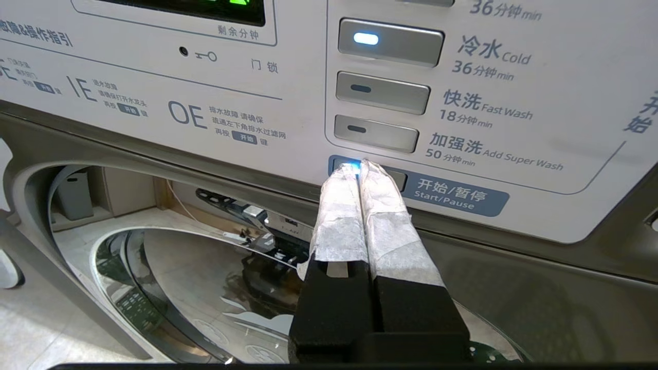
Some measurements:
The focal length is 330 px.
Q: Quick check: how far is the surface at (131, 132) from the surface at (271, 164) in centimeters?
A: 7.9 cm.
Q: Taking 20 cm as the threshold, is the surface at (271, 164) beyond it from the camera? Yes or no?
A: No.
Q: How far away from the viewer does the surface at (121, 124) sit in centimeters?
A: 17.5 cm.
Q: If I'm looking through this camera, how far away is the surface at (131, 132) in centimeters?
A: 17.4 cm.
